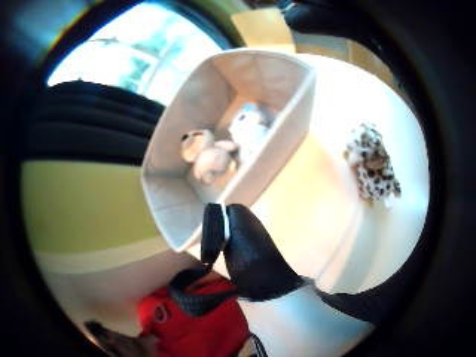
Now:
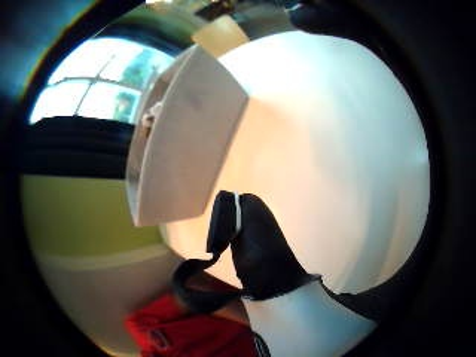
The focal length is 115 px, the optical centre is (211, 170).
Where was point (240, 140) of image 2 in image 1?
[292, 173]
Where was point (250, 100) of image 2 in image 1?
[312, 137]
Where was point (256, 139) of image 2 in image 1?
[306, 180]
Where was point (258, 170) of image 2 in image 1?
[298, 207]
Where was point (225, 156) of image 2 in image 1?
[273, 183]
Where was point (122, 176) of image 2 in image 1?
[136, 155]
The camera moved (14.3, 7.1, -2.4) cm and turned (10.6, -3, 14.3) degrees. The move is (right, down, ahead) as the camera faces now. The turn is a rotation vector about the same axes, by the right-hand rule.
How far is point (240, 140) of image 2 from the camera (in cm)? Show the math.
Same point in image 1: (292, 173)
Lens distortion: too large to triangulate
Estimated depth: about 25.6 cm
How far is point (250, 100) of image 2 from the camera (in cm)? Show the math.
Same point in image 1: (312, 137)
Lens distortion: too large to triangulate
Estimated depth: about 24.7 cm
